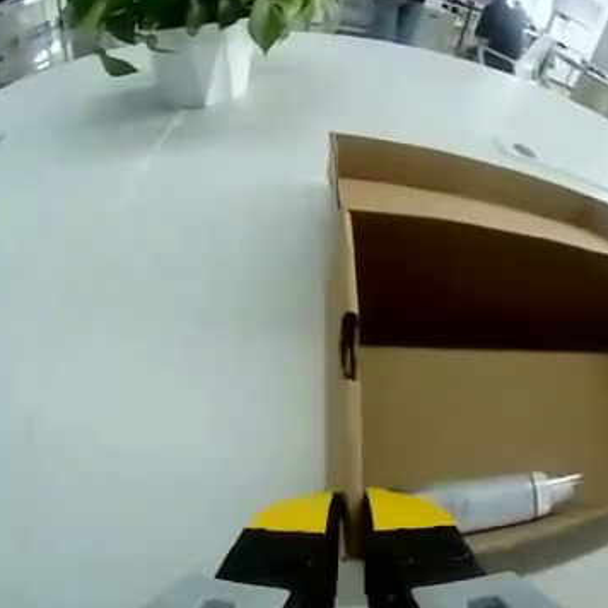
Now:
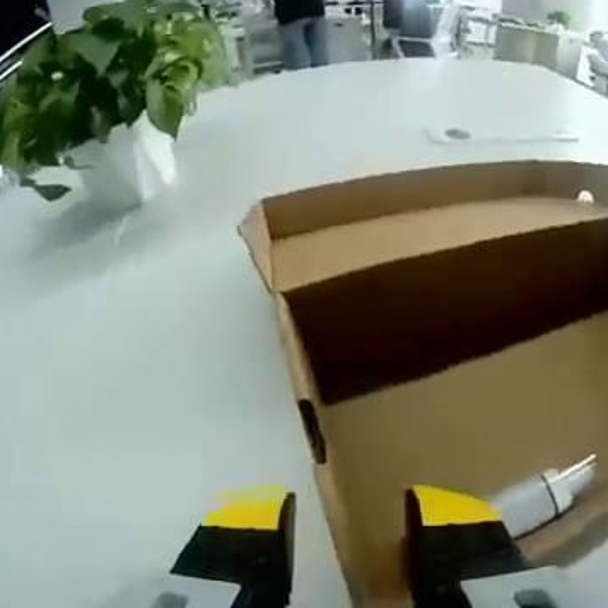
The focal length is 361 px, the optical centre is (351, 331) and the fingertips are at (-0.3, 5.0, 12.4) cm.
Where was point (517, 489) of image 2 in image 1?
[508, 480]
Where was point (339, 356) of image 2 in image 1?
[376, 301]
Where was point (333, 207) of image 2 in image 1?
[402, 166]
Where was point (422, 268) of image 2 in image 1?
[485, 242]
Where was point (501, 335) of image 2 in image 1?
[523, 337]
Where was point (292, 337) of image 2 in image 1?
[351, 253]
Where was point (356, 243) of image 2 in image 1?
[422, 201]
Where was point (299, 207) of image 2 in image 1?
[369, 153]
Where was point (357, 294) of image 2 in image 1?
[420, 243]
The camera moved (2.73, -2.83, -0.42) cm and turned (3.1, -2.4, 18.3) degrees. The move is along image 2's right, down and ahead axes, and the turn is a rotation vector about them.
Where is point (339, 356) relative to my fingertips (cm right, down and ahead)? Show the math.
Match in image 1: (376, 301)
Lens distortion: small
Corrected for the turn = (376, 301) rotated by (-3.1, 2.4, -18.3) degrees = (383, 311)
Disparity in y = 311 − 356 = -45 px
Pixels from centre = 311 − 331 = -20 px
Depth = (focal length × move down − pixels from centre × move ahead) ÷ disparity = (361 × (-2.83) − (-20) × (-0.42)) ÷ (-45) = (-1021.63 − 8.4) ÷ (-45) = -1030.03 ÷ (-45) = 22.9 cm
Right of the camera = (x − centre x) × depth ÷ focal length = (339 − 351) × 22.9 ÷ 361 = -0.8 cm
Down from the camera = (y − centre y) × depth ÷ focal length = (356 − 331) × 22.9 ÷ 361 = 1.6 cm
Offset = (right, down, depth) − fingertips = (-0.8, 1.6, 22.9) − (-0.3, 5.0, 12.4) = (-0.5, -3.4, 10.5) cm
Between the fingers? no
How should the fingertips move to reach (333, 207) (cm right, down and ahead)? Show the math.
Match in image 1: (402, 166)
Lens distortion: significant, but it mostly cancels in the depth
Corrected for the turn = (402, 166) rotated by (-3.1, 2.4, -18.3) degrees = (365, 178)
Disparity in x = 365 − 333 = 32 px
Pixels from centre = 365 − 351 = 14 px
Depth = (focal length × move right − pixels from centre × move ahead) ÷ disparity = (361 × 2.73 − 14 × (-0.42)) ÷ 32 = (985.53 − (-5.88)) ÷ 32 = 991.41 ÷ 32 = 31.0 cm
Right of the camera ≈ -1.5 cm
Down from the camera ≈ -11.1 cm
Offset = (right, down, depth) − fingertips = (-1.5, -11.1, 31.0) − (-0.3, 5.0, 12.4) = (-1.2, -16.1, 18.6) cm
Between the fingers? no
